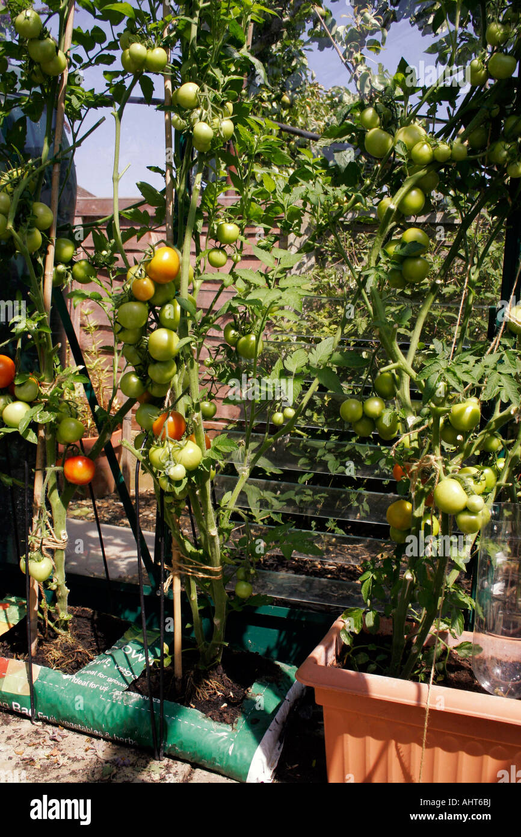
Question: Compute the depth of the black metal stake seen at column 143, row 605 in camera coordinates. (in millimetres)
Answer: 1280

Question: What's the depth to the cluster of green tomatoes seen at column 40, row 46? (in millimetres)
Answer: 1186

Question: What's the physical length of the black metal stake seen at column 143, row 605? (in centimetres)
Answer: 53.1

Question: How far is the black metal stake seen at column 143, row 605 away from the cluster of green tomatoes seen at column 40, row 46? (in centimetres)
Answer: 98.7

